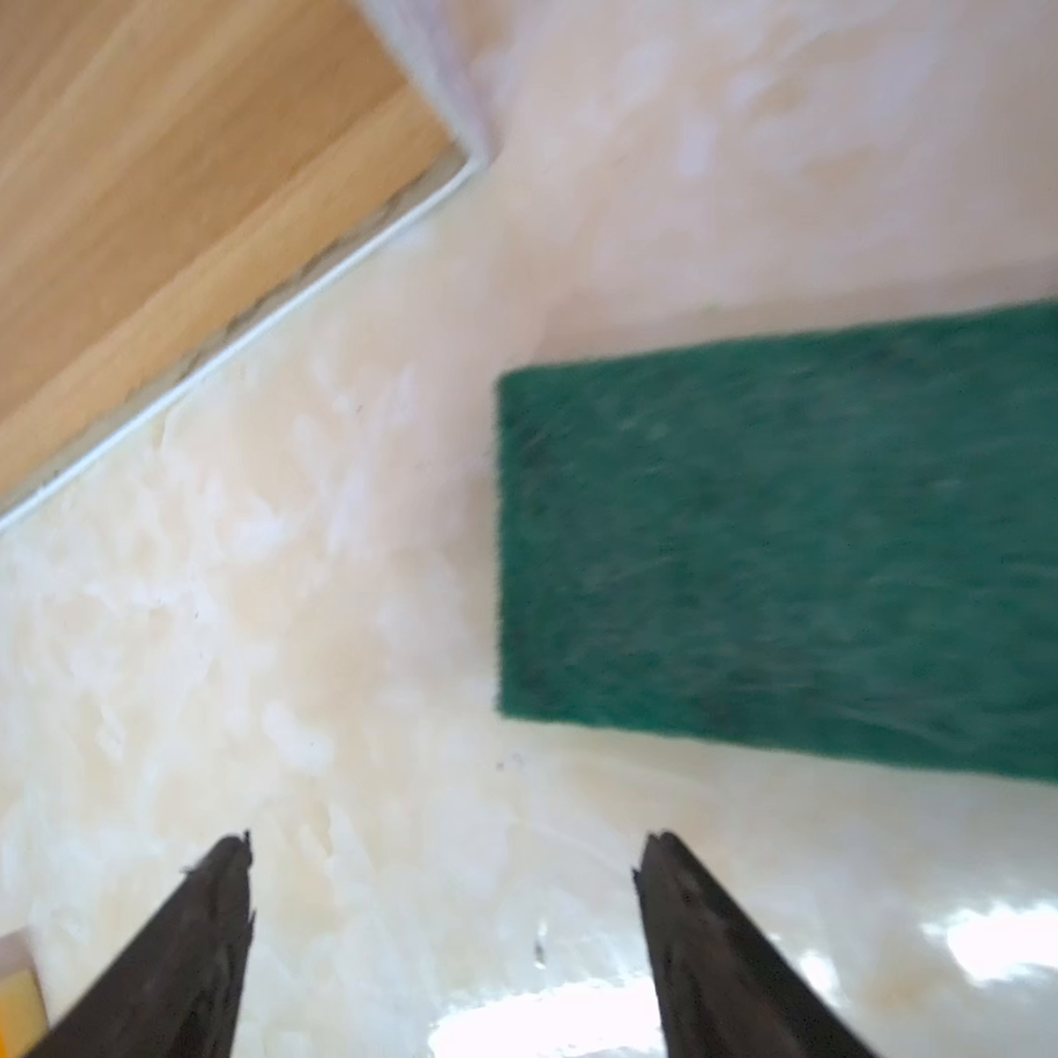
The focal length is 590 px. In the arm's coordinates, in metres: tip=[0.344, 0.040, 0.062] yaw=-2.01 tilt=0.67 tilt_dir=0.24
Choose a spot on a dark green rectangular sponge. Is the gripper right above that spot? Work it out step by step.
Dark green rectangular sponge: pixel (932, 541)
Spot straight below the gripper: (536, 766)
Gap right in the picture ≈ 0.072 m
Gap up in the picture ≈ 0.048 m
Picture right, in the arm's axes = (cos(yaw), sin(yaw)) = (cos(-2.01), sin(-2.01)) = (-0.425, -0.905)
Picture up, in the arm's axes = (-sin(yaw), cos(yaw)) = (0.905, -0.425)
Move = gap right * picture right + gap up * picture up = 0.072 * (-0.425, -0.905) + 0.048 * (0.905, -0.425) = (0.013, -0.086) m
New position = tip + move = (0.344, 0.040) + (0.013, -0.086) = (0.357, -0.046) m
Distance to move = sqrt(0.013^2 + (-0.086)^2) = 0.087 m
Lined up (within 0.02 m)? 0.087 >= 0.02, so no
